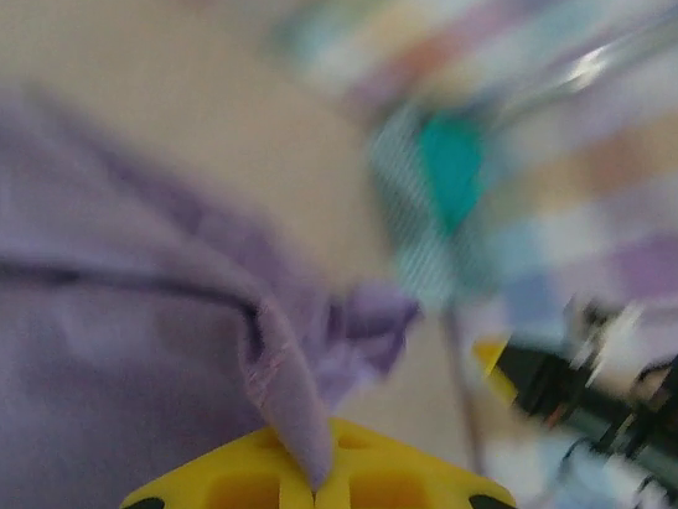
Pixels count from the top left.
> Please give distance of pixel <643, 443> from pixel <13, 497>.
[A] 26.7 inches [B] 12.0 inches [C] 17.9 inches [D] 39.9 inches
C
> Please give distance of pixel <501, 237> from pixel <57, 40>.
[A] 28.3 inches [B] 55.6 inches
A
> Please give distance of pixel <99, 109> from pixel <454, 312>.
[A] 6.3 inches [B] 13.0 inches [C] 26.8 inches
C
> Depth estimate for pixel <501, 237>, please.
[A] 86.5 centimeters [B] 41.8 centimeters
A
